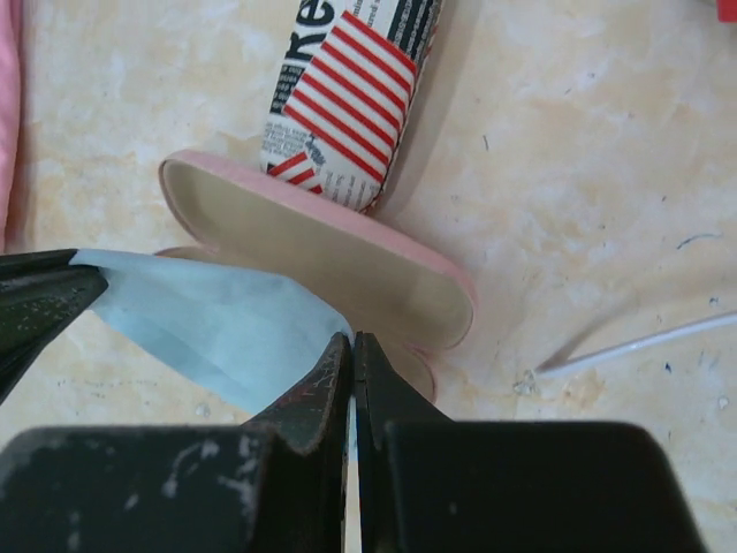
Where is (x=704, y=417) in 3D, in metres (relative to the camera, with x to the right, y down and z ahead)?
(0.148, 0.061, 0.197)

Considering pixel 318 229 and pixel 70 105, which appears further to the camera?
pixel 70 105

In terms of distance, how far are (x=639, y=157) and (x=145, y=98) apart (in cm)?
26.3

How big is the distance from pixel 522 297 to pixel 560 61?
11.3 cm

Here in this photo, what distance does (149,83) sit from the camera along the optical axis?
0.848 feet

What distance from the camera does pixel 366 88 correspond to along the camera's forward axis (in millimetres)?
196

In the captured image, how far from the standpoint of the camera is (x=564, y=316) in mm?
210

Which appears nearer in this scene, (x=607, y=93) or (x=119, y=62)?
(x=607, y=93)

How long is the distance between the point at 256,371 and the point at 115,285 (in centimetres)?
5.6

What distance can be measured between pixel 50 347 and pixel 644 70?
0.354 m

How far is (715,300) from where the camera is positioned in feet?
0.645

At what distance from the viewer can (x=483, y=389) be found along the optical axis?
217 mm

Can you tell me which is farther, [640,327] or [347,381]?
[640,327]

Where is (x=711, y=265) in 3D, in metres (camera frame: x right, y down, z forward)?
(0.151, -0.007, 0.197)

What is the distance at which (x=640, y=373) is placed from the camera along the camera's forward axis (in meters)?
0.203

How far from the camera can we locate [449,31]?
0.222 meters

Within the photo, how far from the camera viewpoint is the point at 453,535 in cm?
3.0

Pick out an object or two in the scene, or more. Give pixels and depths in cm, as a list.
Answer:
- thin slanted temple (645,343): 20.2 cm
